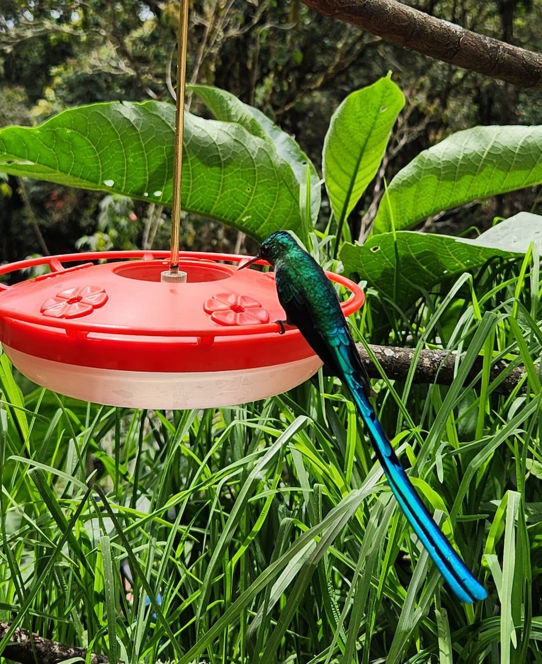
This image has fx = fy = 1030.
How long is the hummingbird located at (348, 366) in reality?
Answer: That's around 6.9in.
Could you figure out which of the large green leaf located at (415, 261) and the hummingbird located at (348, 366) is farther away?
Answer: The large green leaf sits farther back.
Tell me the distance from the camera to the red plastic flower port located at (235, 309).
Answer: Maybe 17.5in.
The length of the red plastic flower port located at (235, 309) is what?
Answer: Around 1.1in long.
